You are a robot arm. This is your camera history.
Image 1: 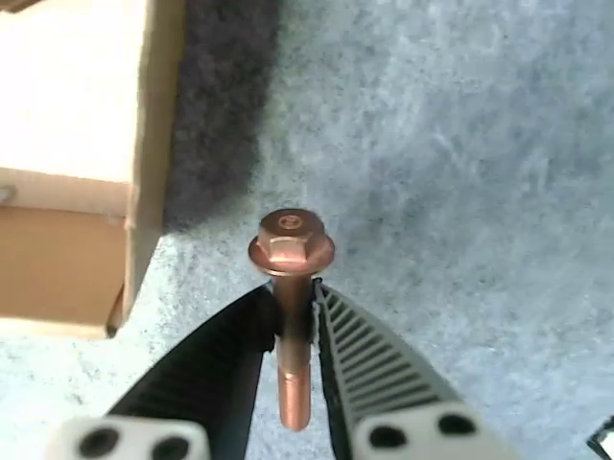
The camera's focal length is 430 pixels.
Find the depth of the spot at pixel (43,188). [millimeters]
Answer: 140 mm
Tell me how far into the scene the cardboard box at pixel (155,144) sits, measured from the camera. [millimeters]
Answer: 113 mm
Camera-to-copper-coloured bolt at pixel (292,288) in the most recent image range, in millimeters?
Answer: 115 mm
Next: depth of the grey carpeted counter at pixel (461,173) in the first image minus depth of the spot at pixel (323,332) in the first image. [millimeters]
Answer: 40 mm
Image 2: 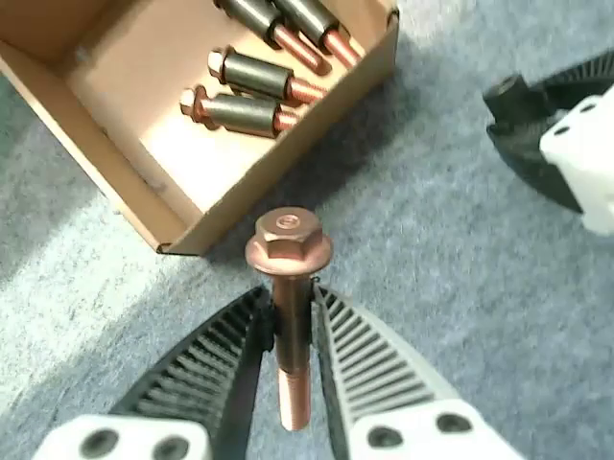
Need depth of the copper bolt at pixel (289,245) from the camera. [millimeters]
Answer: 101 mm
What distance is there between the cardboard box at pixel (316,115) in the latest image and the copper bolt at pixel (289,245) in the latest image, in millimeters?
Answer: 132 mm
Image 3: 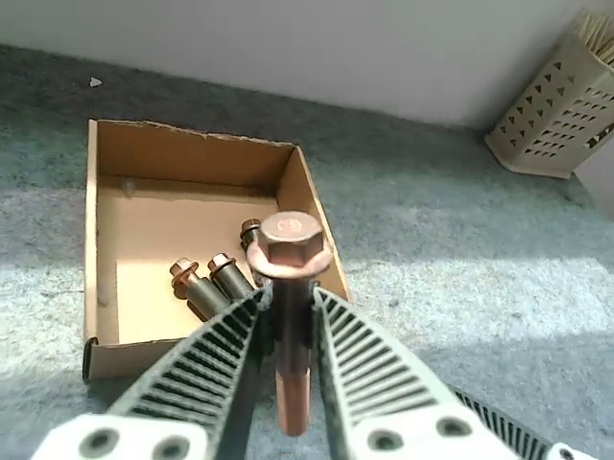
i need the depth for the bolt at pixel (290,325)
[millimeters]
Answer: 120 mm
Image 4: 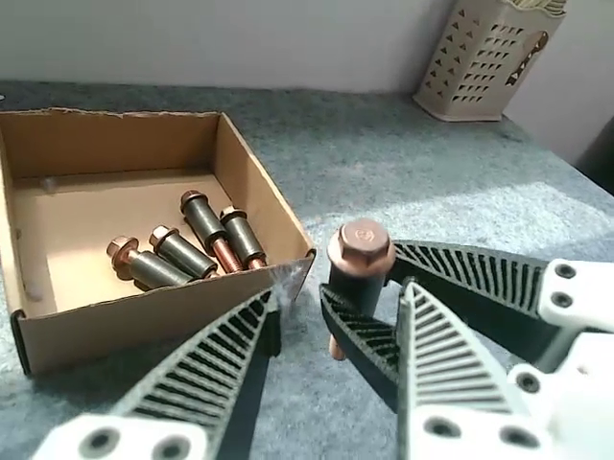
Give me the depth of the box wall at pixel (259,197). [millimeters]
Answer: 289 mm
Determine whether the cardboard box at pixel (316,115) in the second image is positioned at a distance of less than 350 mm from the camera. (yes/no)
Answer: yes
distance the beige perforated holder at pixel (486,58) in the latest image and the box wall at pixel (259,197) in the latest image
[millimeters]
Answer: 393 mm
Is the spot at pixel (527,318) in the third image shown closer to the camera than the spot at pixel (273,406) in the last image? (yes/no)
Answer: no
